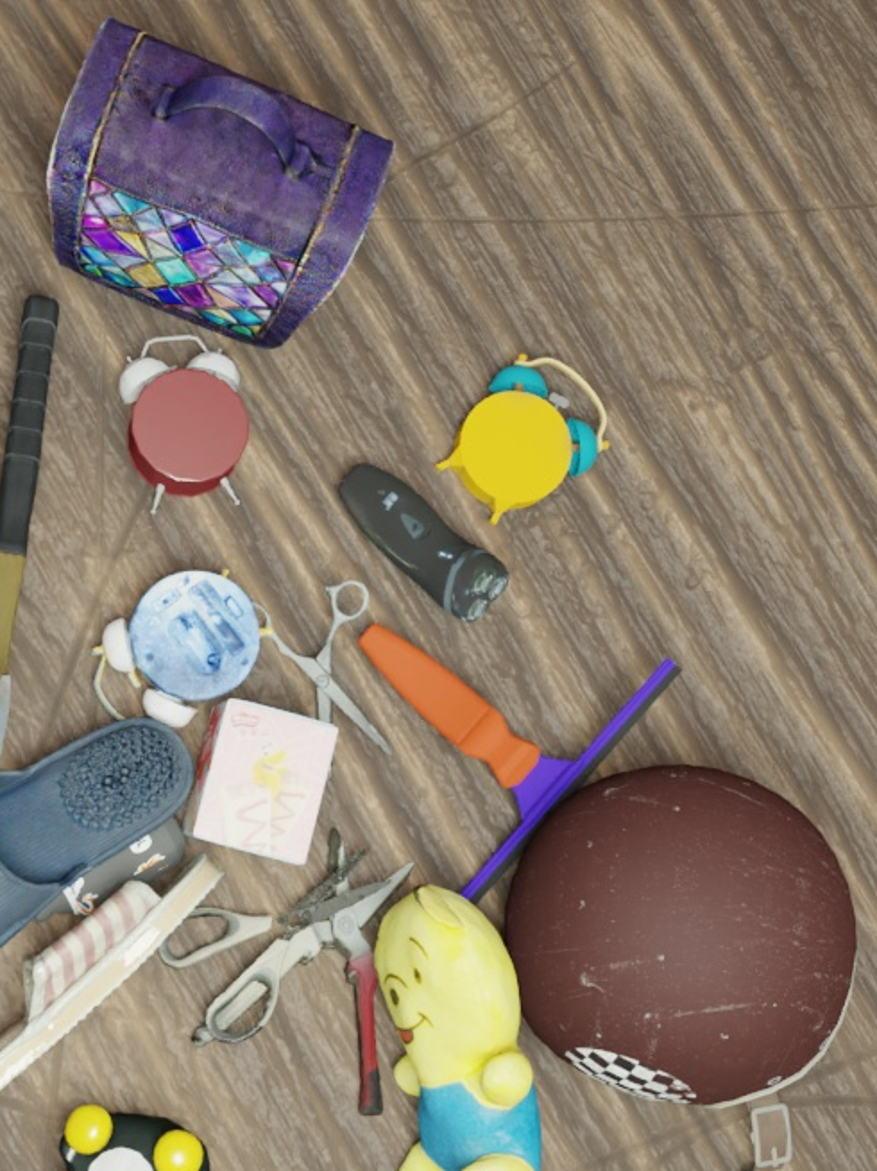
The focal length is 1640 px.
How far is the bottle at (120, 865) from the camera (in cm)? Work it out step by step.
Edge pixels: (53, 910), (183, 831)
Real span parallel to the image plane ≈ 10.1 cm
Apparent span = sqrt((183 - 53)^2 + (910 - 831)^2) = 152 px
Distance = focal length * real span / apparent span = 1640 * 10.1 / 152 = 109.0 cm
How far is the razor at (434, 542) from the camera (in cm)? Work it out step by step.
Edge pixels: (342, 478), (493, 602)
Real span parallel to the image plane ≈ 14.1 cm
Apparent span = sqrt((493 - 342)^2 + (602 - 478)^2) = 195 px
Distance = focal length * real span / apparent span = 1640 * 14.1 / 195 = 118.6 cm
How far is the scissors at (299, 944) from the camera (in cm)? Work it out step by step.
Edge pixels: (343, 837), (195, 1042)
Real span parallel to the image plane ≈ 17.1 cm
Apparent span = sqrt((343 - 195)^2 + (1042 - 837)^2) = 253 px
Distance = focal length * real span / apparent span = 1640 * 17.1 / 253 = 110.8 cm
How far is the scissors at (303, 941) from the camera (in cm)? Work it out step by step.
Edge pixels: (334, 828), (245, 1041)
Real span parallel to the image plane ≈ 15.8 cm
Apparent span = sqrt((334 - 245)^2 + (1041 - 828)^2) = 231 px
Distance = focal length * real span / apparent span = 1640 * 15.8 / 231 = 112.2 cm
